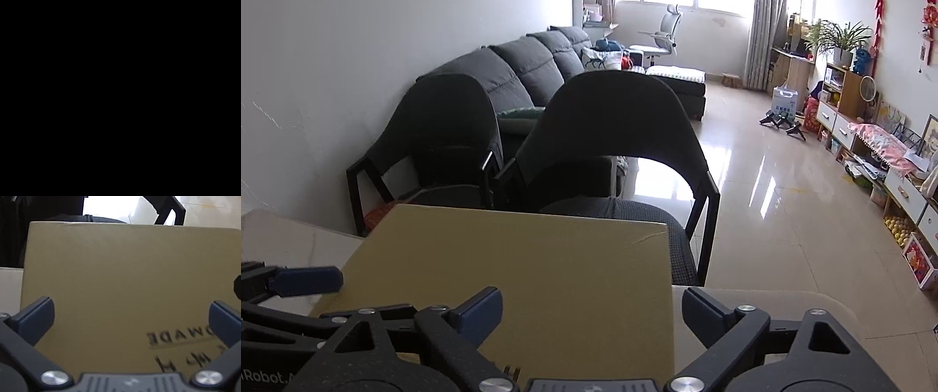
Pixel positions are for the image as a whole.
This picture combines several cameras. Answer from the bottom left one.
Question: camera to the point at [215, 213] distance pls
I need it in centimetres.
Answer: 210.5cm.

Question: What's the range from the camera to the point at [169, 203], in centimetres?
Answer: I'd estimate 80.1cm.

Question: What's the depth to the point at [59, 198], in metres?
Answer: 0.911m or so.

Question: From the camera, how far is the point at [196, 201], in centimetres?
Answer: About 217.8cm from the camera.

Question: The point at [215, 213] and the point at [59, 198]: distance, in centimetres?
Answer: Approximately 163.1cm.

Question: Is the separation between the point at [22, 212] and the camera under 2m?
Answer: yes

